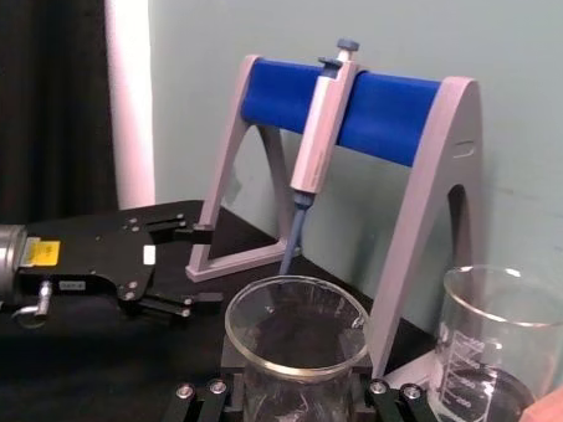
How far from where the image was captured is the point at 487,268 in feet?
1.388

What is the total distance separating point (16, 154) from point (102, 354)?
0.640 meters

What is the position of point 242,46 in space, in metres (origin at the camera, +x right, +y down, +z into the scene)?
(-0.059, -0.253, 0.742)

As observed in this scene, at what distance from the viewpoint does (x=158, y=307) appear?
0.356 m

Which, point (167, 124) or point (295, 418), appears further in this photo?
point (167, 124)

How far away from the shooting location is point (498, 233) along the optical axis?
447mm

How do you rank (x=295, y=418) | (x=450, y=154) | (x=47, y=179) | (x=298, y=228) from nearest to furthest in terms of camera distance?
(x=295, y=418), (x=450, y=154), (x=298, y=228), (x=47, y=179)

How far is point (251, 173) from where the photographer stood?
31.11 inches

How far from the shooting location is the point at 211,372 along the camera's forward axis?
1.463 feet

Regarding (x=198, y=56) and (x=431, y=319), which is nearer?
(x=431, y=319)

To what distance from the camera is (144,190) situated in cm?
115.0

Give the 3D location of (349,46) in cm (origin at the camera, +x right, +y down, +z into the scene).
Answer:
(5.8, -14.0, 41.2)

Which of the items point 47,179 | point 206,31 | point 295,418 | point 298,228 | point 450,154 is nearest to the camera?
point 295,418

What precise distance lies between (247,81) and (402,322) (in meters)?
0.323

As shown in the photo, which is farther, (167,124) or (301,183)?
(167,124)

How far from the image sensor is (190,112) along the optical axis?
0.934 metres

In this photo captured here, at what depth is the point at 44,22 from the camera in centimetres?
91.1

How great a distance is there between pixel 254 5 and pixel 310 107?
310 mm

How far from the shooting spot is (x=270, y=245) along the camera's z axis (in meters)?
0.735

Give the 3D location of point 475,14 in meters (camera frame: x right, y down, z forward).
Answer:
(0.172, -0.175, 0.429)

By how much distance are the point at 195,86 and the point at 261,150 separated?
0.231 metres

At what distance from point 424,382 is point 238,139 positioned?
0.326 meters

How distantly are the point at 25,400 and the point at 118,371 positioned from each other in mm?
76
